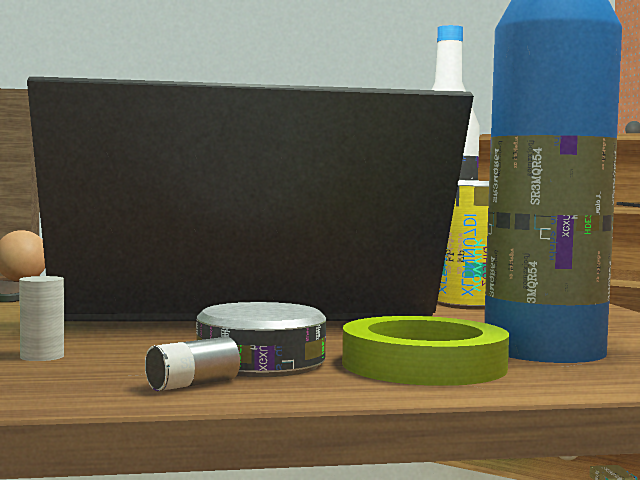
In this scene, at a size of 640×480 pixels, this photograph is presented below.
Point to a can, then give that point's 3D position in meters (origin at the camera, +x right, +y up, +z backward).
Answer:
[268,336], at (-0.031, -0.059, -0.522)

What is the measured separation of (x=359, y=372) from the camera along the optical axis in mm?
538

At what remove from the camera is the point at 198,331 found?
21.55 inches

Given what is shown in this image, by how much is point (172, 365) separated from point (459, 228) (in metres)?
0.40

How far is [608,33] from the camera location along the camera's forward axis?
1.889 ft

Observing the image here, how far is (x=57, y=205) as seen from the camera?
65.1 centimetres

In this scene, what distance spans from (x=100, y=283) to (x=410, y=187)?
0.26m

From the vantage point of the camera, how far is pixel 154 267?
2.258 ft

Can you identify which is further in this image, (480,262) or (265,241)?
(480,262)

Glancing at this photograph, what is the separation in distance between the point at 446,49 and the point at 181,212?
464 millimetres

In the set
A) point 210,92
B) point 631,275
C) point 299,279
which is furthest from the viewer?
point 631,275

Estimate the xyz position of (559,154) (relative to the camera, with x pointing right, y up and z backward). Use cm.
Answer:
(16.1, 5.8, -57.5)

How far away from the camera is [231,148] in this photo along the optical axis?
0.64m

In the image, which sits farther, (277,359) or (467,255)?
(467,255)

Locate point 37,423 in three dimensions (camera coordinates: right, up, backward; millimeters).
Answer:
(-142, -92, -428)

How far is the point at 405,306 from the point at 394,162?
0.455 feet

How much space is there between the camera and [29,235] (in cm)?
93.0

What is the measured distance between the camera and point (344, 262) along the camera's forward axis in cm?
70.6

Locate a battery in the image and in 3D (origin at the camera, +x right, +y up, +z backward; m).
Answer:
(191,363), at (-0.074, -0.071, -0.489)
